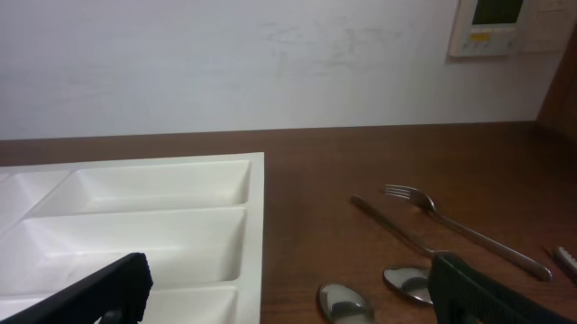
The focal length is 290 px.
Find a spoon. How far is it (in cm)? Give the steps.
Pixel: (347, 310)
Edge pixels: (319, 303), (369, 303)
Size in pixels = 369 - 319 = 50 px
Real size ≈ 4.6 cm
Distance = focal length × real size / size in pixels = 290 × 4.6 / 50 = 26.7 cm
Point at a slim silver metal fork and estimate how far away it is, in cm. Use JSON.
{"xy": [401, 192], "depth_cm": 41.3}
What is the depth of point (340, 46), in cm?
54.3
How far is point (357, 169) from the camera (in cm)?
47.1
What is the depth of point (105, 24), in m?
0.526
